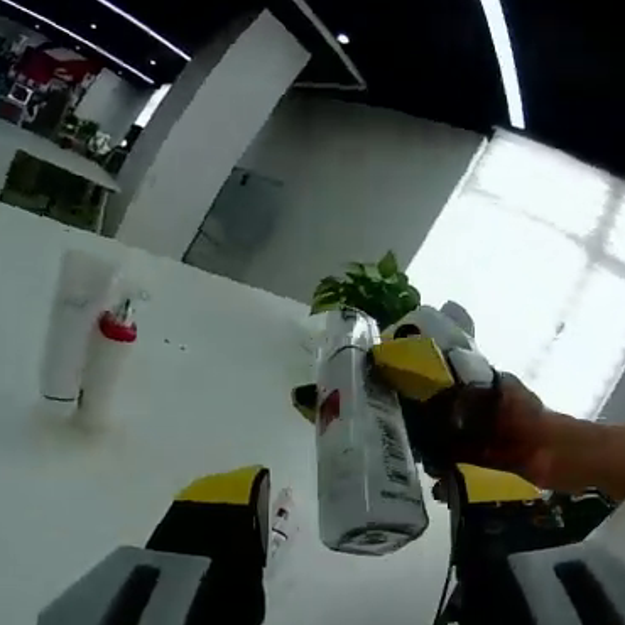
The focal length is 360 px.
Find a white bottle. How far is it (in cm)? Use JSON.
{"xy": [370, 507], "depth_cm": 9.4}
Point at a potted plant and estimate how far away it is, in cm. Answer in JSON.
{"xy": [379, 291], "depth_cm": 107.6}
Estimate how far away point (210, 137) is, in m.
2.37
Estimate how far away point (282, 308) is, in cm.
143.1
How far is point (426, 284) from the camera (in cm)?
254.5
